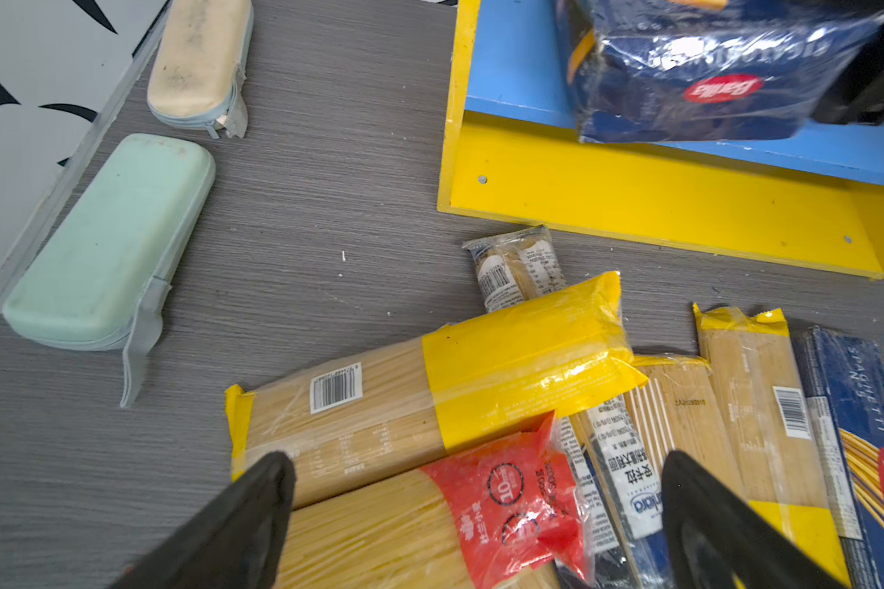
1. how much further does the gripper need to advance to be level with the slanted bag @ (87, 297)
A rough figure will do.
~17 cm
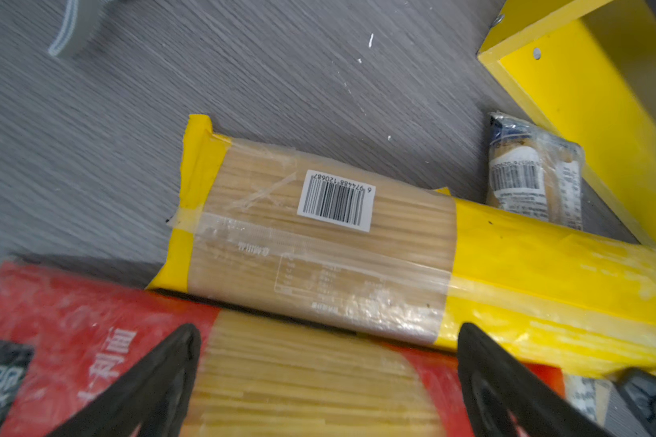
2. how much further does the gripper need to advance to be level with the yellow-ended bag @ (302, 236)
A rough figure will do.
~5 cm
